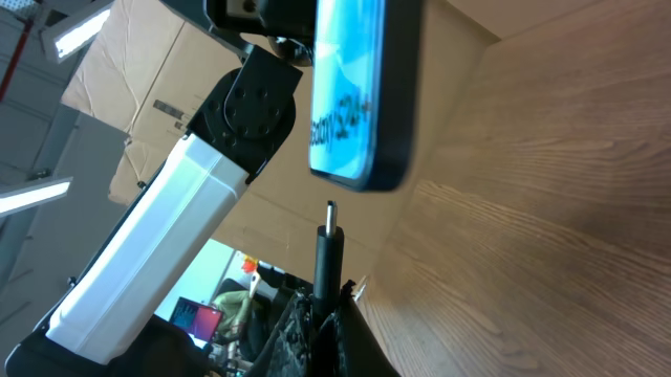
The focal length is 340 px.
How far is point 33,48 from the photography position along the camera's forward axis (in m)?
2.59

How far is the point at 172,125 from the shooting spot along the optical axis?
79.9cm

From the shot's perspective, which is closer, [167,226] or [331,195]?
[167,226]

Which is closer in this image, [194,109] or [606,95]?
[606,95]

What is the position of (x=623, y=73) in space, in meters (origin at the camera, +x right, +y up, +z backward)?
(0.393, 0.153, -0.455)

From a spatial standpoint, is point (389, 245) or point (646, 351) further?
point (389, 245)

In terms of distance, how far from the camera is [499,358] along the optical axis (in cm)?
43.9

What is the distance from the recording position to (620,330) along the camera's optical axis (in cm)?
33.1

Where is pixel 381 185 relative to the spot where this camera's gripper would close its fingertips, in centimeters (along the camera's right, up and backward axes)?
(0.8, 3.5, 4.2)

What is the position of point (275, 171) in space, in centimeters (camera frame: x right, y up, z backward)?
(-14.0, 3.9, -83.6)

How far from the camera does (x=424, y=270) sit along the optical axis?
2.250ft

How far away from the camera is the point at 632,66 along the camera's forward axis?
1.471 ft

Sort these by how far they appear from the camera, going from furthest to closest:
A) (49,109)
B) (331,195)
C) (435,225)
1. (49,109)
2. (331,195)
3. (435,225)

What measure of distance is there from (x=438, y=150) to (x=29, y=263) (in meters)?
3.75

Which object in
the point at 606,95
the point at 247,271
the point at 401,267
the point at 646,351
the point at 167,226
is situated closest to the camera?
the point at 167,226

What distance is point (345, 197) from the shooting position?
876 mm

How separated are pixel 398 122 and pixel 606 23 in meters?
0.67

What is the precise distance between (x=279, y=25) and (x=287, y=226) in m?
0.74

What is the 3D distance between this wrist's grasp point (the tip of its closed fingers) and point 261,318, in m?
3.51

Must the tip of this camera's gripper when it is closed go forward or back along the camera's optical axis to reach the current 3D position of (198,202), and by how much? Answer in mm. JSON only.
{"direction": "forward", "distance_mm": 145}

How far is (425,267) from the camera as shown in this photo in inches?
27.00

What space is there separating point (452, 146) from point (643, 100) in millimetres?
403

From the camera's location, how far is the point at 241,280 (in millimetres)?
3715

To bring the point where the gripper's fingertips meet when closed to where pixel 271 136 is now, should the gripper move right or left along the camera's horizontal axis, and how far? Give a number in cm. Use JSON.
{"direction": "left", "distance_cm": 4.2}

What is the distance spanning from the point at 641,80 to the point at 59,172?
3713 mm

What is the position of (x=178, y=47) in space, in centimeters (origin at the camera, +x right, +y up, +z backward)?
(-34.8, 31.6, -76.5)

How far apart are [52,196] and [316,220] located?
2.76 metres
